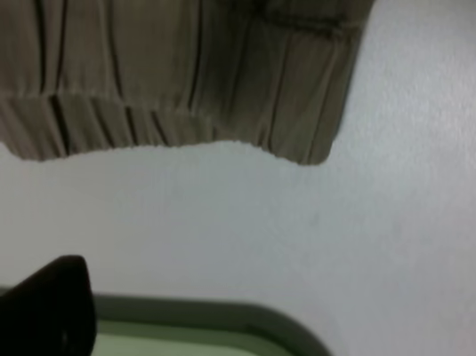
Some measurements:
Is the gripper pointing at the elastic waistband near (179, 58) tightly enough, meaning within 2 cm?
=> no
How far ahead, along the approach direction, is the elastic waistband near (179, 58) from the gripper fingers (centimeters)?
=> 5.0 cm
